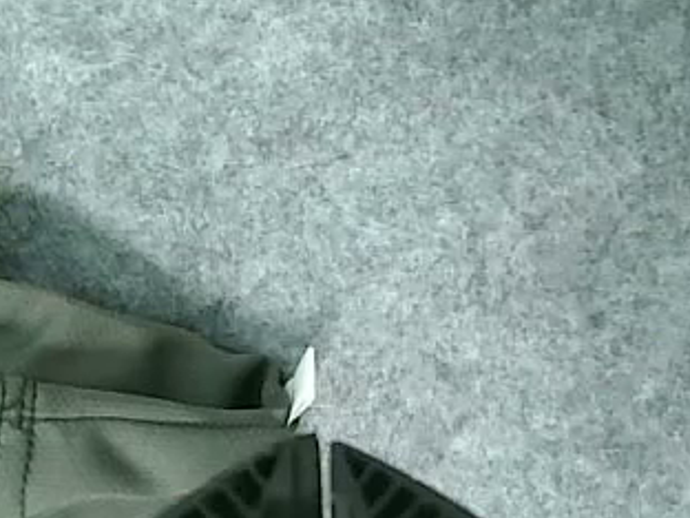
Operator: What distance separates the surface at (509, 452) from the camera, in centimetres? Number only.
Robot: 23.2
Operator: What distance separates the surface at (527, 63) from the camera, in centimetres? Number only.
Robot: 21.5
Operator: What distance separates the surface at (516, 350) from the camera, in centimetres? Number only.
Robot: 22.7
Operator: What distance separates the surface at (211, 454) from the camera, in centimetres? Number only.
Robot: 20.3
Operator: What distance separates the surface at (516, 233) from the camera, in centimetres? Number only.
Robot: 22.2
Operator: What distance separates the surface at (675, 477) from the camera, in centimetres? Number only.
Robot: 22.9
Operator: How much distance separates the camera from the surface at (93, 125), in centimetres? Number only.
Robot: 22.6
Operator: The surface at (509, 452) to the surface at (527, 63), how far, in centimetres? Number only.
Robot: 8.9
